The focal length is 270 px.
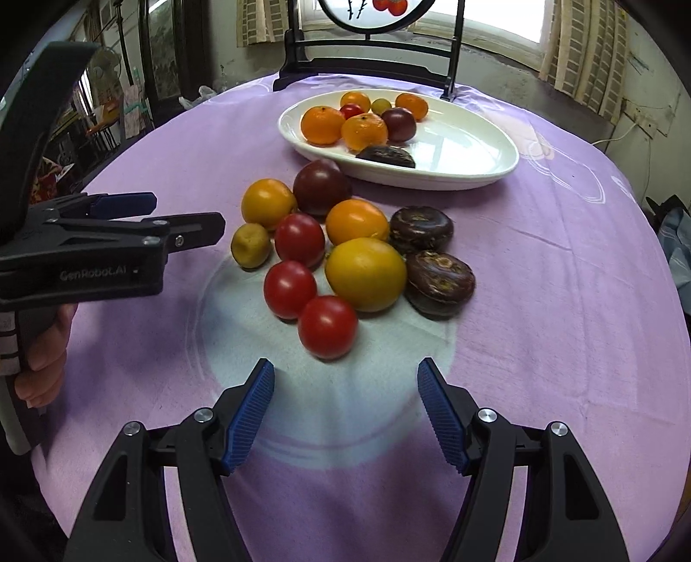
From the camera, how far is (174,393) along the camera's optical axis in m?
0.115

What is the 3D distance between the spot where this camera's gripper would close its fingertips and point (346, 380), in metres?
0.007

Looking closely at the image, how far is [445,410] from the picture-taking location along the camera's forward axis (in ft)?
0.272

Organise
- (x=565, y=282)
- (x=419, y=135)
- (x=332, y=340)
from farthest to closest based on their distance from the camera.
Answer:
(x=419, y=135) > (x=565, y=282) > (x=332, y=340)

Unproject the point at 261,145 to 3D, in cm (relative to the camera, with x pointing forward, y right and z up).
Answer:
(25.4, -9.7, 16.8)

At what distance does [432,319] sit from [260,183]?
0.139m

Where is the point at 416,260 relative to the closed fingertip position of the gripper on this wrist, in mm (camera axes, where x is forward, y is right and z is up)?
(12, 37, 56)

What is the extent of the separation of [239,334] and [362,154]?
15.6cm

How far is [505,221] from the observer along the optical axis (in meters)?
0.191

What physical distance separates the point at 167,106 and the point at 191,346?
1.833 metres

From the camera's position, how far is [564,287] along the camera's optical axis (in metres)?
0.154

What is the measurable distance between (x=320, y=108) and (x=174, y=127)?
30.9 cm

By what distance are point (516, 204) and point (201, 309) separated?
10.74 inches

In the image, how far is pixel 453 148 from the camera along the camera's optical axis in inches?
9.61

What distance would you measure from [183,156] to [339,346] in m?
0.317

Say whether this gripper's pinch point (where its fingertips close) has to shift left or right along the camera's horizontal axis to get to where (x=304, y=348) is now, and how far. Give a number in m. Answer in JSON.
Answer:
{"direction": "left", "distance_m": 0.023}

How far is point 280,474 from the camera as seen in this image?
98 mm

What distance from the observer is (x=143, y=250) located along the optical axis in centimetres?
6.9

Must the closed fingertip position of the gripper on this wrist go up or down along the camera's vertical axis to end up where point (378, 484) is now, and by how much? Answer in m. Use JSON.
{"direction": "down", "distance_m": 0.048}

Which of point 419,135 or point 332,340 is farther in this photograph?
point 419,135

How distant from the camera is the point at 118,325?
13.7 cm

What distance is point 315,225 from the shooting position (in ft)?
0.486

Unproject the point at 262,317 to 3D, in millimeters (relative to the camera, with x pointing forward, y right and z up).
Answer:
(143, -47, -13)

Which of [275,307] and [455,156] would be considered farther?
[455,156]

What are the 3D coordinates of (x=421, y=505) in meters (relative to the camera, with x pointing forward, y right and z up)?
(0.089, 0.034, -0.095)

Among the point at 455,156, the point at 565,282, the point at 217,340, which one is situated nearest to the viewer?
the point at 217,340

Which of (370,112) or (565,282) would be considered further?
(370,112)
